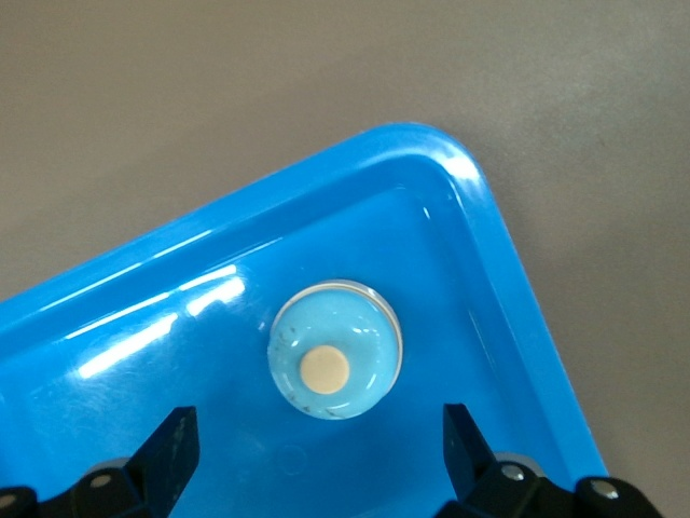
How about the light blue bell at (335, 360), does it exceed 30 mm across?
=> yes
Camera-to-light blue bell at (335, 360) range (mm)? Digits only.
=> 171
